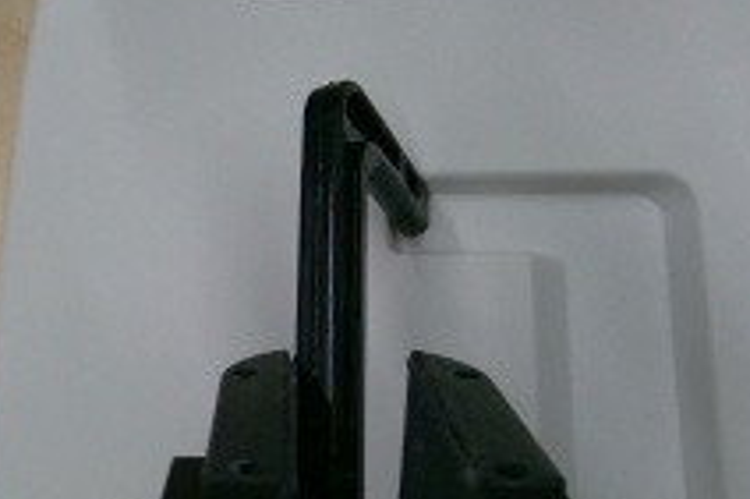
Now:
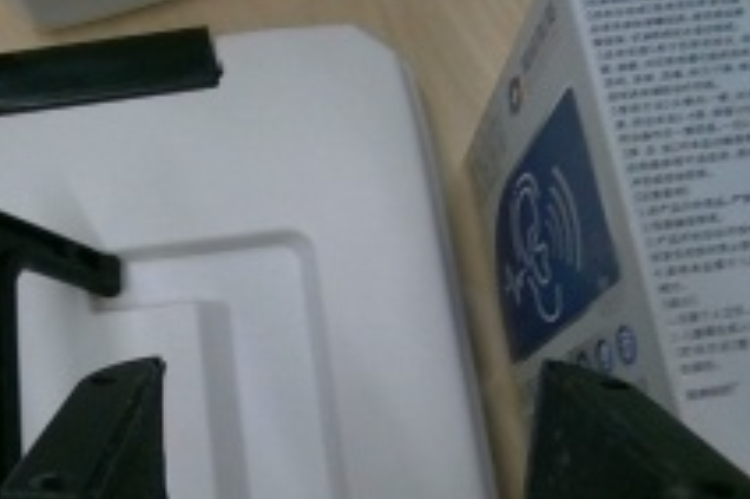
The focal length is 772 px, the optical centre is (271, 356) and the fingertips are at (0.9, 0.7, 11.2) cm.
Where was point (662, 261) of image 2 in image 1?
out of view
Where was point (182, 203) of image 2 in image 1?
[518, 125]
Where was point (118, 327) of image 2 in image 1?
[424, 273]
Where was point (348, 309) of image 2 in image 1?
[735, 282]
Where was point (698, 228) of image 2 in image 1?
out of view
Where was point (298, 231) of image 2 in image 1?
[675, 176]
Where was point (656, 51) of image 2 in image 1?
out of view
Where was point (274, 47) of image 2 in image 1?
out of view
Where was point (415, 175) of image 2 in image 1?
out of view
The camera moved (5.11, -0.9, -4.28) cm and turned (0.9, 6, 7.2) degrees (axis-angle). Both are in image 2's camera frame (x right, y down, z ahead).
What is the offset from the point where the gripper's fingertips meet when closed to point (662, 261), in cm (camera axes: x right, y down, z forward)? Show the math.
Same point in image 1: out of view, so can't triangulate
Depth ≈ 13.5 cm
Right of the camera = (x − centre x) × depth ÷ focal length = (662 − 271) × 13.5 ÷ 772 = 6.8 cm
Down from the camera = (y − centre y) × depth ÷ focal length = (261 − 356) × 13.5 ÷ 772 = -1.7 cm
Offset = (right, down, depth) − fingertips = (6.8, -1.7, 13.5) − (0.9, 0.7, 11.2) = (5.9, -2.4, 2.3) cm
Between the fingers? no
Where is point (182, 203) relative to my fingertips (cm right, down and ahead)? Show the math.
Same point in image 1: (518, 125)
Lens distortion: small
Corrected for the turn = (518, 125) rotated by (-0.9, -6, -7.2) degrees = (402, 121)
Shift in x = 402 − 182 = 220 px
Pixels from centre = 402 − 271 = 131 px
Depth = (focal length × move right − pixels from centre × move ahead) ÷ shift = (772 × 5.11 − 131 × (-4.28)) ÷ 220 = (3944.92 − (-560.68)) ÷ 220 = 4505.6 ÷ 220 = 20.5 cm
Right of the camera = (x − centre x) × depth ÷ focal length = (182 − 271) × 20.5 ÷ 772 = -2.4 cm
Down from the camera = (y − centre y) × depth ÷ focal length = (203 − 356) × 20.5 ÷ 772 = -4.1 cm
Offset = (right, down, depth) − fingertips = (-2.4, -4.1, 20.5) − (0.9, 0.7, 11.2) = (-3.3, -4.8, 9.3) cm
Between the fingers? no
